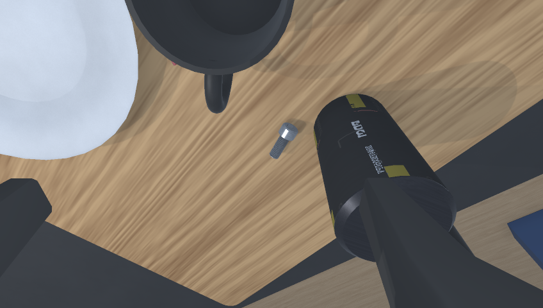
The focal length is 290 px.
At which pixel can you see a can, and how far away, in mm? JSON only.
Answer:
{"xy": [371, 152], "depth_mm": 165}

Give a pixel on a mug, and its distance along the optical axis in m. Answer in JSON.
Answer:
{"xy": [212, 36], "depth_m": 0.196}

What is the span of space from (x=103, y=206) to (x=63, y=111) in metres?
0.119

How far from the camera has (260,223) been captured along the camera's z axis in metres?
0.329

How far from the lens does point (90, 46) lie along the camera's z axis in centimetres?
22.1

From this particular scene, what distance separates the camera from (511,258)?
1281 millimetres

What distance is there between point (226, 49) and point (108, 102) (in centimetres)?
12.3

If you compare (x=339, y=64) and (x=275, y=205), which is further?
(x=275, y=205)

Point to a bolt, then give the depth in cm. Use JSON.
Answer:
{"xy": [282, 141], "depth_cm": 25.5}

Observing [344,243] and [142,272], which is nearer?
[344,243]

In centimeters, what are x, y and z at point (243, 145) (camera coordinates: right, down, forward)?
(-2.7, -0.8, 27.2)

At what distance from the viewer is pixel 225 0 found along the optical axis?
20.3cm

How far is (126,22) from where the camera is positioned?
7.65 inches

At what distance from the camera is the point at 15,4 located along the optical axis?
0.680 feet

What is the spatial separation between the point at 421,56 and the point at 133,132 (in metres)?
0.257

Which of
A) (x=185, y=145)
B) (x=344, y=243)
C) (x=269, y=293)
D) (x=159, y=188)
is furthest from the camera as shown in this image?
(x=269, y=293)

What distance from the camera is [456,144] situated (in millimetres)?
267

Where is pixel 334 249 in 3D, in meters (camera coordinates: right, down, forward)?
(0.077, 0.118, 0.351)

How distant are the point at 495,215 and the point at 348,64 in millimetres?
1279

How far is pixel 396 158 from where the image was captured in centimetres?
15.7
